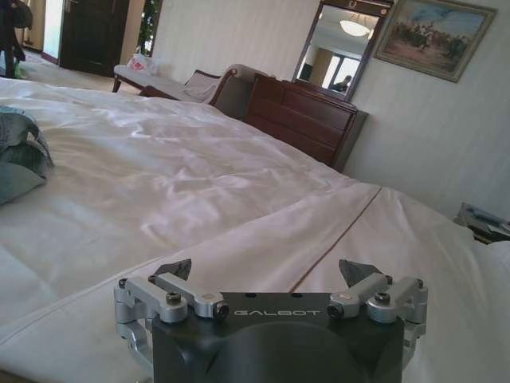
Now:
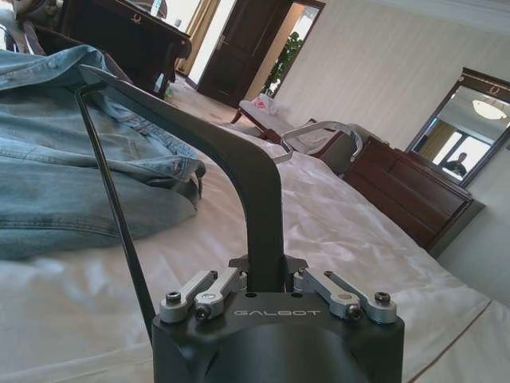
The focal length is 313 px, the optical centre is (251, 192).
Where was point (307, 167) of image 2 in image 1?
[192, 113]
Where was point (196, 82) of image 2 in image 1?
[55, 56]
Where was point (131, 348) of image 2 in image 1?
out of view
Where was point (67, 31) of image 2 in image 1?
out of view
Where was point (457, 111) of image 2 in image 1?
[327, 34]
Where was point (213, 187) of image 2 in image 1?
[73, 151]
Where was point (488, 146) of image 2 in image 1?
[360, 61]
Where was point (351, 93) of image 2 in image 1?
[227, 34]
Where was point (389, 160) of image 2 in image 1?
[279, 93]
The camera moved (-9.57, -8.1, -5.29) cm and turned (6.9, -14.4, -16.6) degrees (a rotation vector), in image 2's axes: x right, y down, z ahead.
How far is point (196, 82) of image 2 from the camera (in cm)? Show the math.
Match in image 1: (55, 56)
Lens distortion: small
Corrected for the turn = (55, 56) rotated by (-6.9, 14.4, 16.6) degrees = (191, 77)
Disparity in x = 191 - 196 = -5 px, too small to triangulate
Depth ≈ 528.3 cm
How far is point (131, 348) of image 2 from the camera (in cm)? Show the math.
Match in image 1: out of view, so can't triangulate
Depth ≈ 38.1 cm
